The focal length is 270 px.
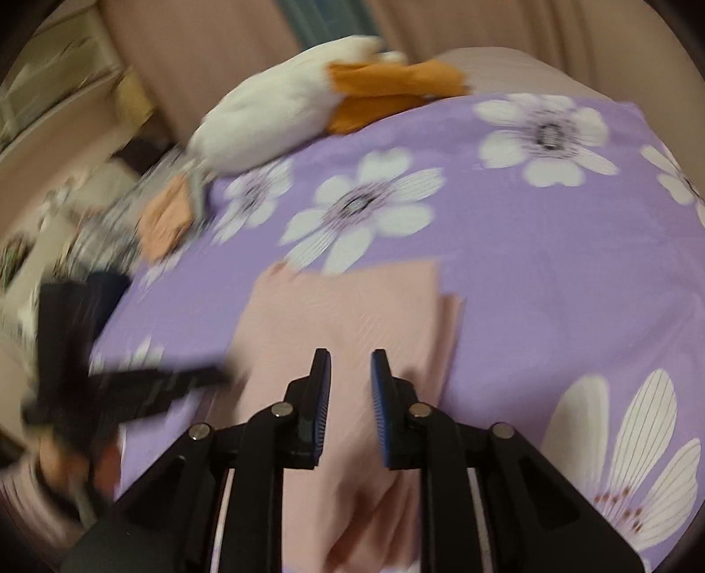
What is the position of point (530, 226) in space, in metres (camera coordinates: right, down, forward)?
(0.179, -0.061, 0.228)

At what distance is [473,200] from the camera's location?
0.29 metres

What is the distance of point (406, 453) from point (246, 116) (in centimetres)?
57.0

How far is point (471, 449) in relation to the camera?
2.49 inches

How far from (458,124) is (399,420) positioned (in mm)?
402

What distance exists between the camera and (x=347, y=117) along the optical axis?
0.42 metres

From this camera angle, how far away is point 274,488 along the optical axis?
48mm

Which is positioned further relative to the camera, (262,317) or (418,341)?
(262,317)

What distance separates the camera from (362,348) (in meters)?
0.18

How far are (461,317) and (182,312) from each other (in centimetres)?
41.5

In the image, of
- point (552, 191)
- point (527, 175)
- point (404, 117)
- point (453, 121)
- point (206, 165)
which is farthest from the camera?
point (206, 165)

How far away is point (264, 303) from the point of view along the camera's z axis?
0.837 feet

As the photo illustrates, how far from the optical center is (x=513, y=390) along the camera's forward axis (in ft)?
0.49

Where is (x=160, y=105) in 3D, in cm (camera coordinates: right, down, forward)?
(-120.2, -113.7, 110.7)

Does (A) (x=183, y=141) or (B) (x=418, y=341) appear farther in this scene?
(A) (x=183, y=141)

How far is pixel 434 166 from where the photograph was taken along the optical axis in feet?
1.19

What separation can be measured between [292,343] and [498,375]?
0.16 meters

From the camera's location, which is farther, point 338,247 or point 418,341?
point 338,247

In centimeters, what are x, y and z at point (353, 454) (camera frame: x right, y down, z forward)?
(0.1, 9.8, 13.8)

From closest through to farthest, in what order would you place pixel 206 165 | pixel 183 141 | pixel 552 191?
1. pixel 552 191
2. pixel 206 165
3. pixel 183 141

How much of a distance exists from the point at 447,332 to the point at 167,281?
591 millimetres

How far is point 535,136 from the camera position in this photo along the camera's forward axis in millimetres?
284

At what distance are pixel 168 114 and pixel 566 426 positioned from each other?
203.7cm
